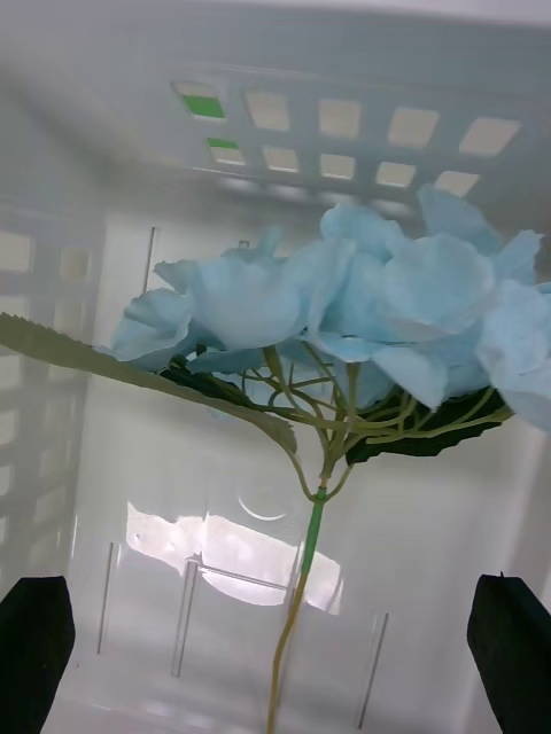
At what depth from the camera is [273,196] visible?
223mm

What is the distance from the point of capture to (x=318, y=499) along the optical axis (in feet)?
0.77

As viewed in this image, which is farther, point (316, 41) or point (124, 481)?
point (124, 481)

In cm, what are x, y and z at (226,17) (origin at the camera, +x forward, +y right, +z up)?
(11.6, -1.2, 9.2)

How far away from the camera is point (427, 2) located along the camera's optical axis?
0.347ft

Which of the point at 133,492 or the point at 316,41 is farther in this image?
the point at 133,492

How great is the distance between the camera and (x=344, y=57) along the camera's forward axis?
0.399 feet

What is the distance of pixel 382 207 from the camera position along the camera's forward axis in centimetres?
21.3

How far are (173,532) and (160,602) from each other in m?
0.04

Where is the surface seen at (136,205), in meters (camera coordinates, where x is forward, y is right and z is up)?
(0.234, -0.071, 0.085)

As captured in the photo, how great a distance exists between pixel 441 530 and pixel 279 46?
221 mm

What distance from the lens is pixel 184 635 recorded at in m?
0.26

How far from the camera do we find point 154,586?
0.26 meters

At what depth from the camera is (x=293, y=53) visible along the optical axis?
123mm

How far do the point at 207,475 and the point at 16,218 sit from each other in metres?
0.15

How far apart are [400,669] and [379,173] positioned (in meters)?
0.25

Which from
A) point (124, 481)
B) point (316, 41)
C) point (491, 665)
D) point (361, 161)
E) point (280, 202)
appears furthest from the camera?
point (124, 481)

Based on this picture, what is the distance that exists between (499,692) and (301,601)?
0.17m

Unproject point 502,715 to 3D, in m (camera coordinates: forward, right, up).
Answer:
(0.086, 0.044, -0.067)

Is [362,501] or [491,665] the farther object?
[362,501]

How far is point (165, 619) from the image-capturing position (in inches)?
10.24

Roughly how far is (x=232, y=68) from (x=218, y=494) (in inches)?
7.74

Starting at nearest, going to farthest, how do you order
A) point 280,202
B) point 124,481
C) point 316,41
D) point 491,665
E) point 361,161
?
1. point 491,665
2. point 316,41
3. point 361,161
4. point 280,202
5. point 124,481
